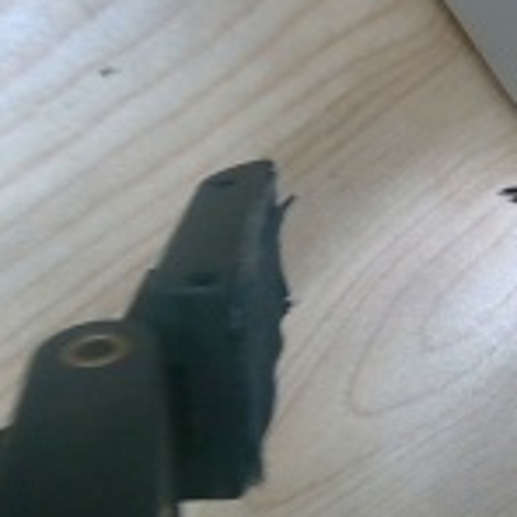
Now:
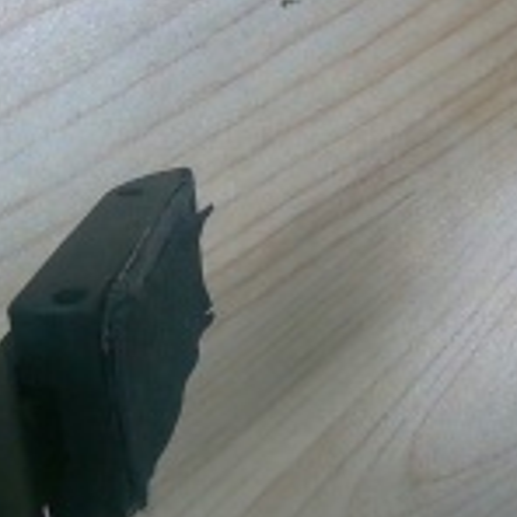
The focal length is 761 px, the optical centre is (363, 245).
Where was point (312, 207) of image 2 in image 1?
[142, 262]
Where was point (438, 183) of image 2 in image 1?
hidden
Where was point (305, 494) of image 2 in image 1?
out of view
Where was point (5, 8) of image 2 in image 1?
out of view
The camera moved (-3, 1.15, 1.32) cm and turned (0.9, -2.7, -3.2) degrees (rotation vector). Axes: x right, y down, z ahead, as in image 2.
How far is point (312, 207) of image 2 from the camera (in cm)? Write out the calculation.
Match in image 1: (142, 262)
Lens distortion: small
With the camera's turn undone = (142, 262) rotated by (-0.9, 2.7, 3.2) degrees = (179, 262)
Parallax in x = 179 - 312 = -133 px
Pixels from centre = 179 - 363 = -184 px
Depth = (focal length * move right - pixels from centre * move ahead) / parallax = (761 * (-3) - (-184) * 1.32) / (-133) = (-2283 - (-242.88)) / (-133) = -2040.12 / (-133) = 15.3 cm
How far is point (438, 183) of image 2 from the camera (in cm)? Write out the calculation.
Match in image 1: hidden, so can't triangulate
Depth ≈ 15.6 cm
